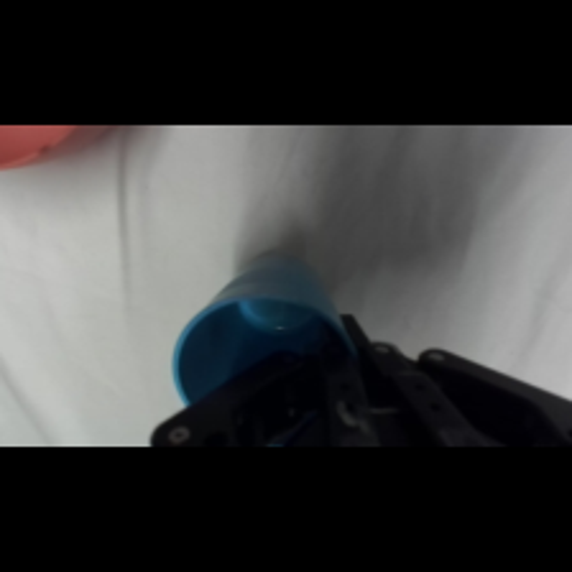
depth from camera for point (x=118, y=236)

approximately 214 millimetres

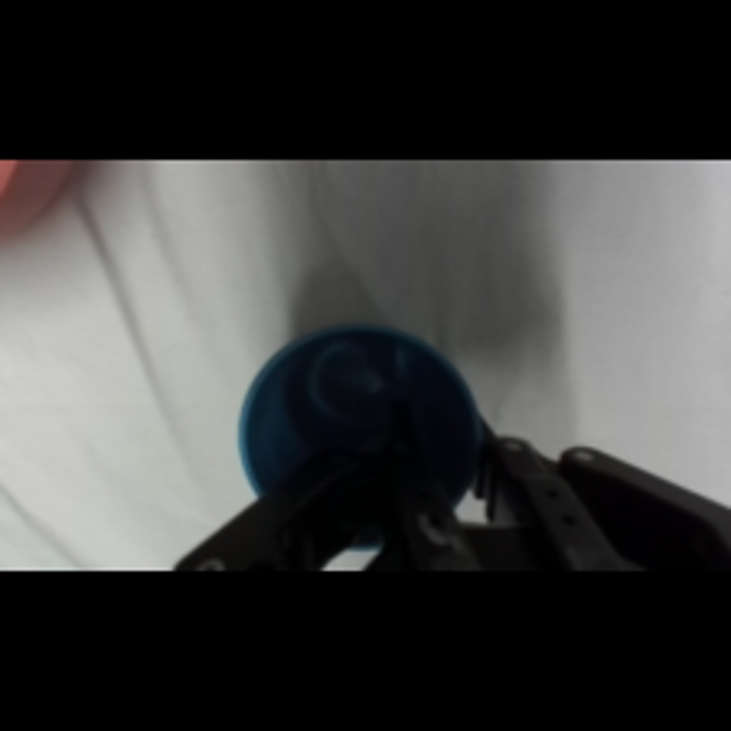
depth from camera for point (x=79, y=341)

approximately 202 millimetres

